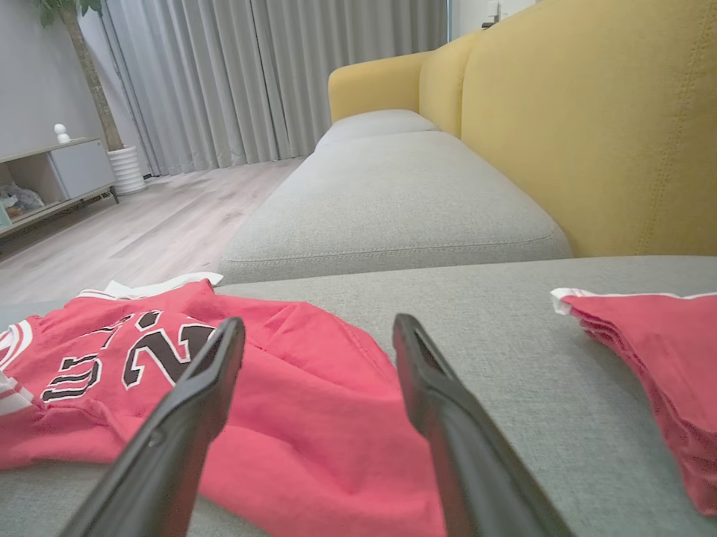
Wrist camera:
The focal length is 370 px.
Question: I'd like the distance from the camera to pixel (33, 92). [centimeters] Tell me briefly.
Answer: Estimated at 239 cm.

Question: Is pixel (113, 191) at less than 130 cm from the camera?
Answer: No

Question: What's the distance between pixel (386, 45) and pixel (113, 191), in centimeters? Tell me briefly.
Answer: About 251 cm.

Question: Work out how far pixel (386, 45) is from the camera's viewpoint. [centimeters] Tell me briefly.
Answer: 321 cm, roughly.

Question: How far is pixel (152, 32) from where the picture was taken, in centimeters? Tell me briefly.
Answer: 316 cm from the camera.

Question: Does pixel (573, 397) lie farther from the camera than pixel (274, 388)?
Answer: Yes

